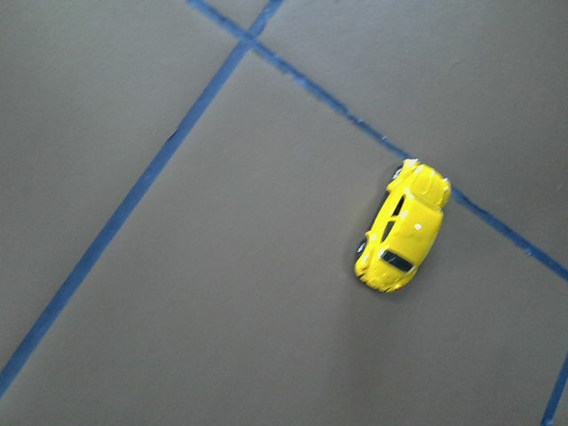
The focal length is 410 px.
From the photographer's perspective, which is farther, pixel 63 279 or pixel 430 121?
pixel 430 121

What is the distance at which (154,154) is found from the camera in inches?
12.07

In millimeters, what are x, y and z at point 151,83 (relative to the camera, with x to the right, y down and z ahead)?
(-100, -99, 312)

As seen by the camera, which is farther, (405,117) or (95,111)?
(405,117)

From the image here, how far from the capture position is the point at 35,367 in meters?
0.27

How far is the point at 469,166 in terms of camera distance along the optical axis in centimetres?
37.0

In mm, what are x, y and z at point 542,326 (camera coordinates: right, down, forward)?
(231, 99, 368)

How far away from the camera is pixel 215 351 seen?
0.30 metres

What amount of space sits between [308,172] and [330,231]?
51 mm

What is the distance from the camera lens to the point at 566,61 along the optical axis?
41.1 centimetres

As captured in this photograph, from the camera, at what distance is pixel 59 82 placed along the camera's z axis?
0.972 feet

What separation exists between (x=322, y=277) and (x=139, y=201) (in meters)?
0.15

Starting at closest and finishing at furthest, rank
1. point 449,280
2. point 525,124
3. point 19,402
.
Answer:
point 19,402
point 449,280
point 525,124

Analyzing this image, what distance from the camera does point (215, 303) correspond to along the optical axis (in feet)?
1.00

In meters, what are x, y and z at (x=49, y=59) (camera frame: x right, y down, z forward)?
(-0.170, -0.113, 0.297)

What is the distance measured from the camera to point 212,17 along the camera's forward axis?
1.078 feet

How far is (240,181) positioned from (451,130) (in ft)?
0.64

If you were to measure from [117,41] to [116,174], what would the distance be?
101 mm

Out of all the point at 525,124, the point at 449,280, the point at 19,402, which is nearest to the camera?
the point at 19,402

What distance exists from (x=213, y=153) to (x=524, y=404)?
0.34 m

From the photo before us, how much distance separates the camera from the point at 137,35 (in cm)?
31.3

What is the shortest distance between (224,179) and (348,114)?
0.12m

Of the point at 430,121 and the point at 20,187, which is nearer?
the point at 20,187
